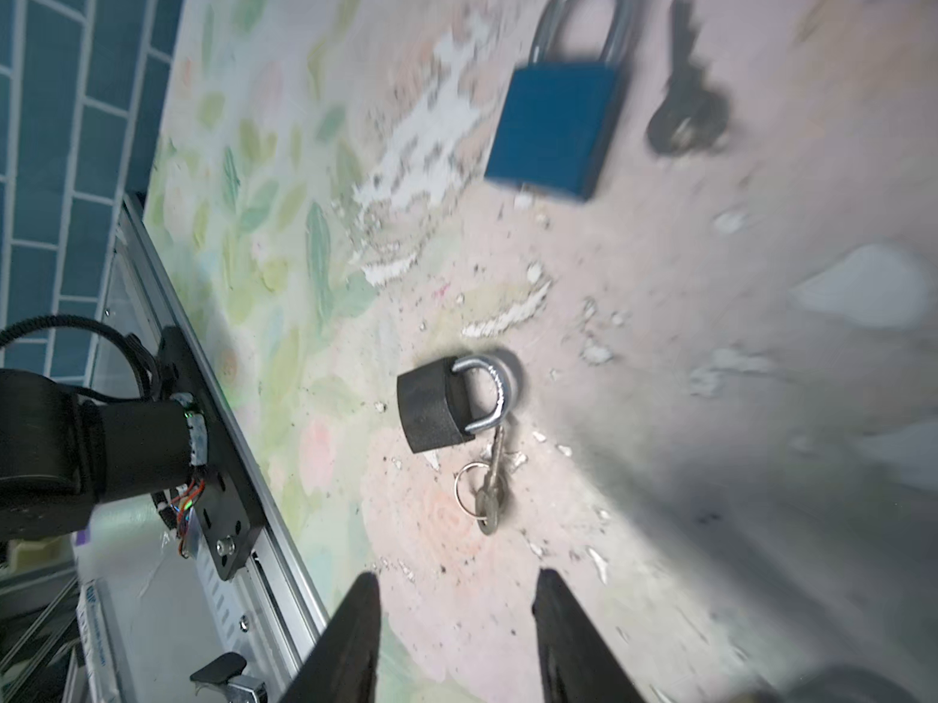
(1) how far up or down should you move the gripper, in its own frame, to line up on the blue lock @ column 563, row 100?
Solution: Up by 0.10m
(2) Could you work out how far sideways the hand must move to line up with the blue lock @ column 563, row 100?
Solution: Right by 0.04m
